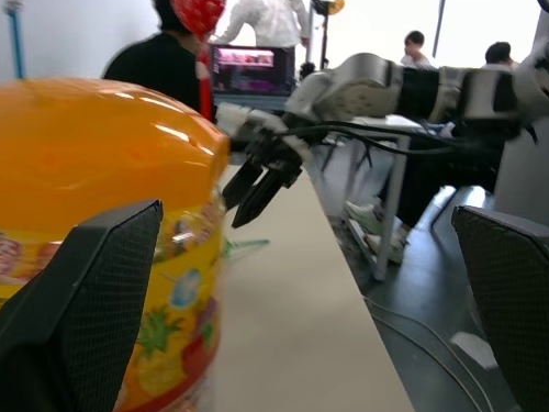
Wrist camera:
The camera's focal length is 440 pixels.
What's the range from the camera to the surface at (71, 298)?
roughly 6.1 cm
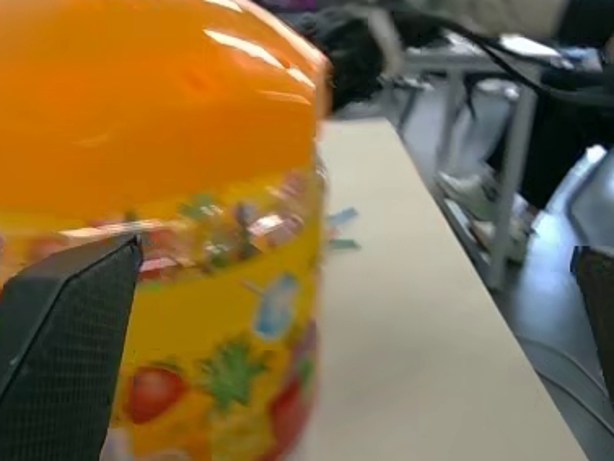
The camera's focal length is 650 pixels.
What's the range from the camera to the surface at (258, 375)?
roughly 17.8 cm
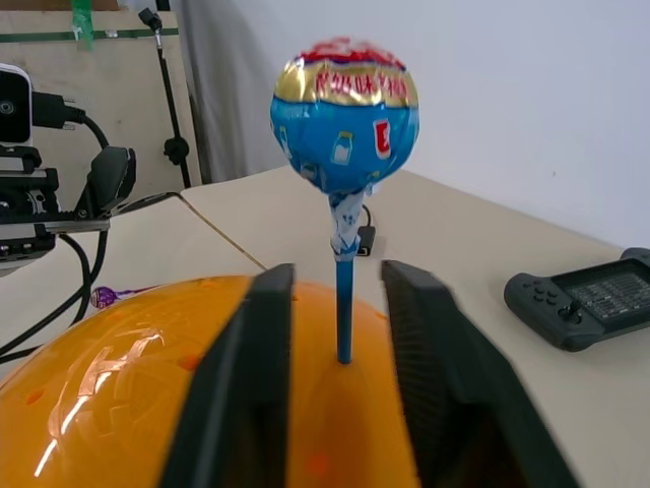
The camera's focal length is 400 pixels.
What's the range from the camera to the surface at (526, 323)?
roughly 36.5 cm
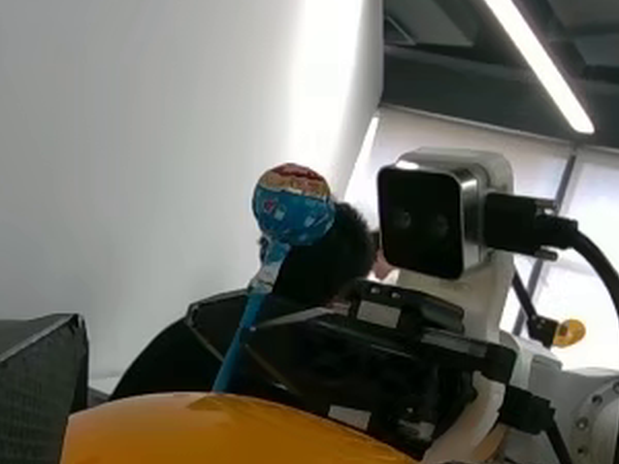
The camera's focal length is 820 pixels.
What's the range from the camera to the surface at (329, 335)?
roughly 28.1 cm
